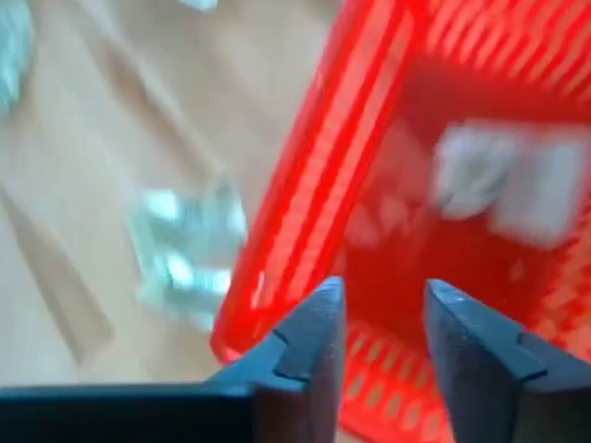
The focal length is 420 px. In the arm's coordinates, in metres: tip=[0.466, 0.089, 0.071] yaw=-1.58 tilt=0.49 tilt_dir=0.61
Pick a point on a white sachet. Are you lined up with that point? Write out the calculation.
White sachet: at (516, 178)
Spot straight below the gripper: (423, 272)
Offset right in the image ≈ 0.037 m
Offset up in the image ≈ 0.038 m
Image right, in the arm's axes = (cos(yaw), sin(yaw)) = (cos(-1.58), sin(-1.58)) = (-0.009, -1.000)
Image up, in the arm's axes = (-sin(yaw), cos(yaw)) = (1.000, -0.009)
Move = offset right × image right + offset up × image up = 0.037 × (-0.009, -1.000) + 0.038 × (1.000, -0.009) = (0.038, -0.037) m
Target = tip + move = (0.466, 0.089) + (0.038, -0.037) = (0.504, 0.052) m
Length of the move = √(0.038² + (-0.037)²) = 0.053 m
Lined up (within 0.02 m)? 0.053 ≥ 0.02, so no
